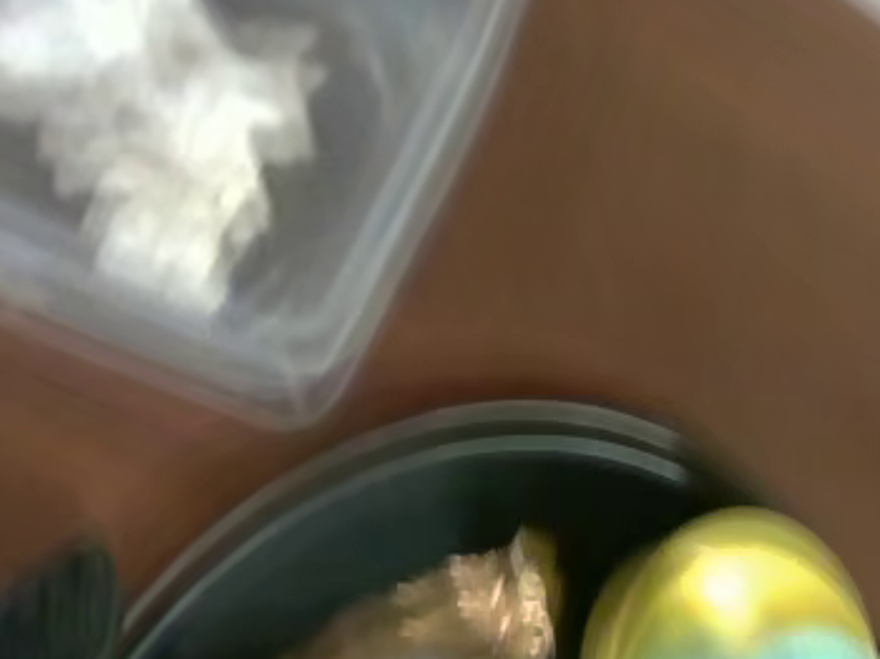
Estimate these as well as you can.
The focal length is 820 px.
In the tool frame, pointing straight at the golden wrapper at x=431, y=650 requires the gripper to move down.
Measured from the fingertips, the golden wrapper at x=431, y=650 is 231mm away.
